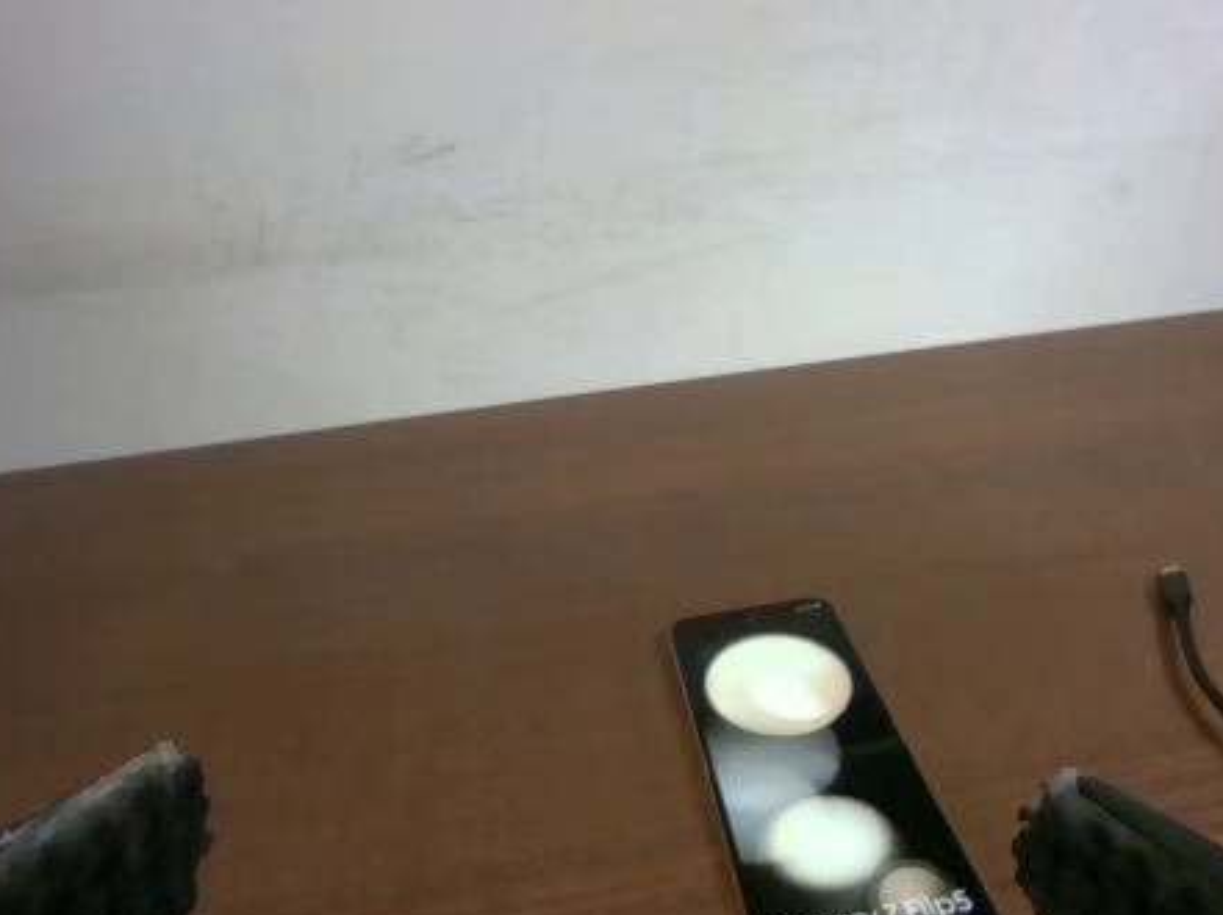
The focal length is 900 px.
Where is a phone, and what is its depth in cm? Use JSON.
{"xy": [869, 905], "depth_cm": 26.4}
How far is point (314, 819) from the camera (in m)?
0.322
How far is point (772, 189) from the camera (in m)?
0.573
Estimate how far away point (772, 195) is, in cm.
57.4
